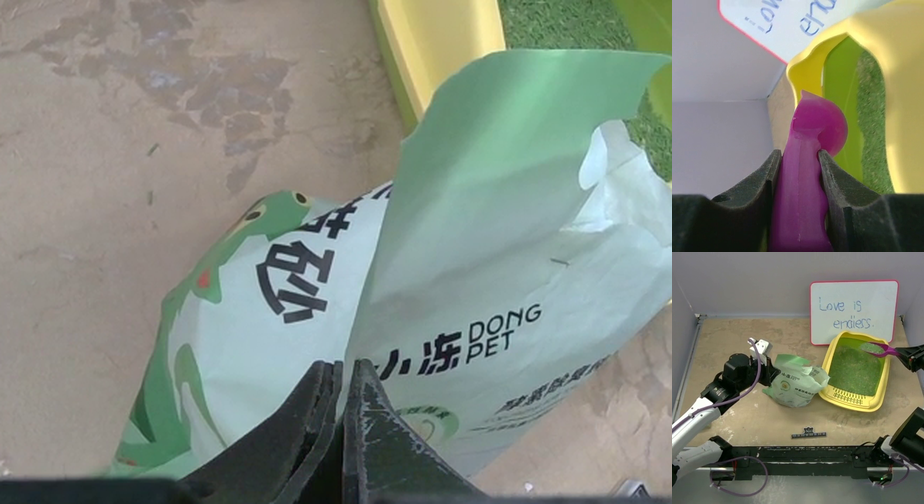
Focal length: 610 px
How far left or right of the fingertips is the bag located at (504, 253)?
43 mm to the right
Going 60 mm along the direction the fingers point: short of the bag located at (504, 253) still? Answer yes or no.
no
